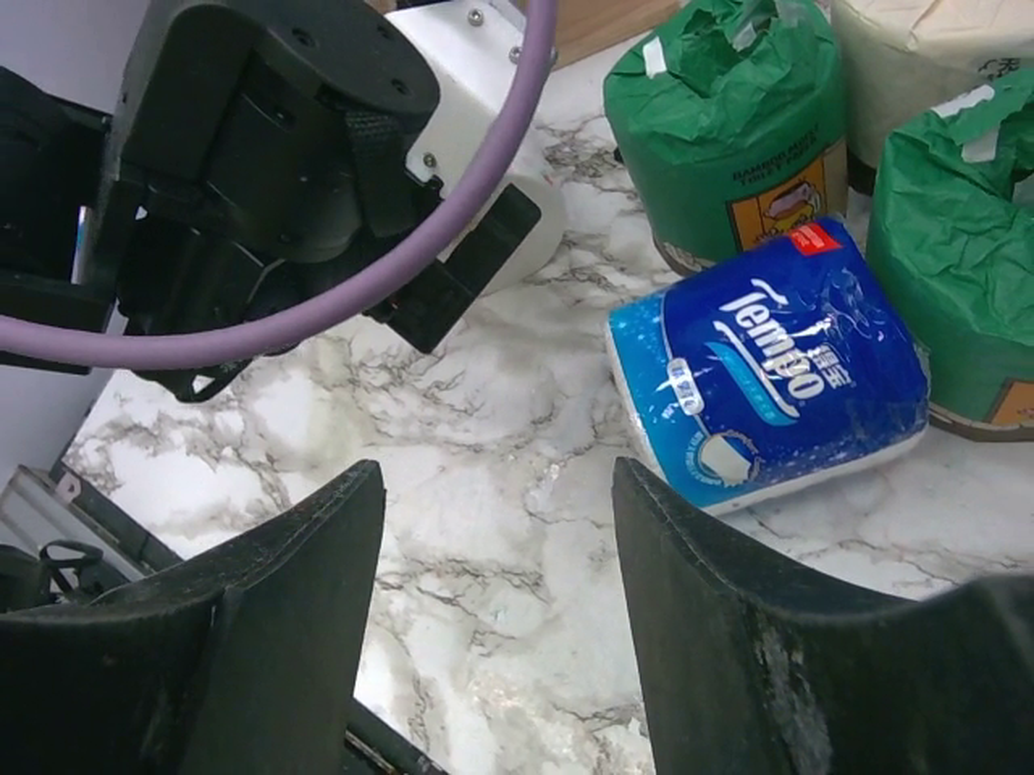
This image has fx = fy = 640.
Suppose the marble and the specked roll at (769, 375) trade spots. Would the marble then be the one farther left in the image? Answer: No.
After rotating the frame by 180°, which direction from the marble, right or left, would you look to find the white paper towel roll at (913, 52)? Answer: Left.
